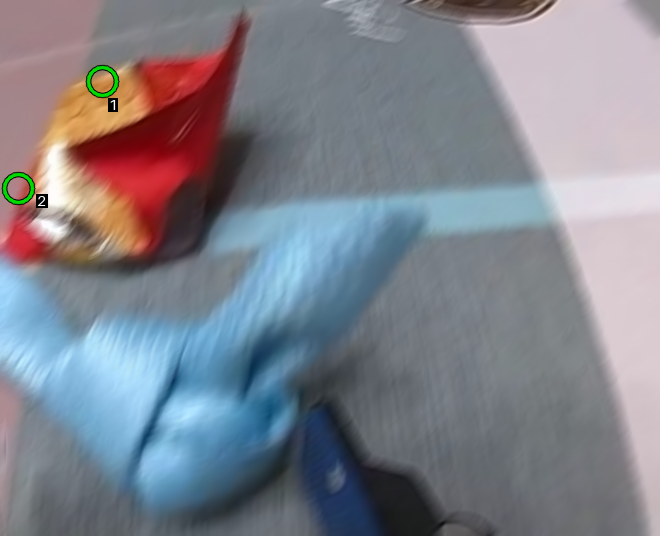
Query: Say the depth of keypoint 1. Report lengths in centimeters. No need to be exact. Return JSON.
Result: {"result_cm": 18}
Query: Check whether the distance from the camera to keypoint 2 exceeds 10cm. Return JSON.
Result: {"result": true}
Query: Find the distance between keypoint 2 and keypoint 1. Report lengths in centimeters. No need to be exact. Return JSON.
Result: {"result_cm": 5}
